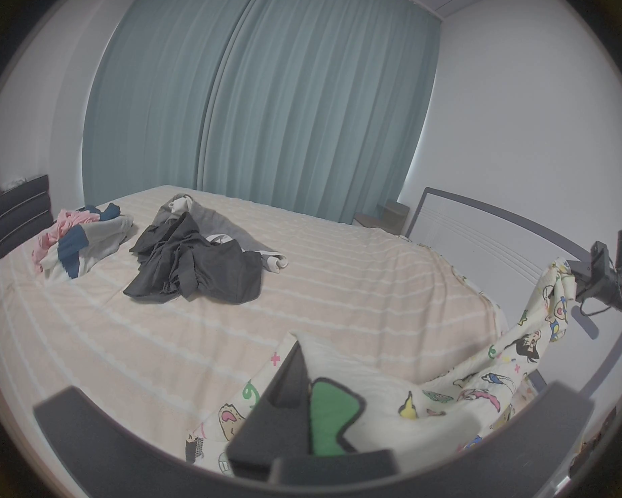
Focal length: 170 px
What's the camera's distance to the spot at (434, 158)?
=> I'd estimate 1075 mm.
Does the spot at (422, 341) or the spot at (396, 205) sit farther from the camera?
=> That would be the spot at (396, 205).
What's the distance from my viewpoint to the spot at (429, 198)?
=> The depth is 1080 mm.
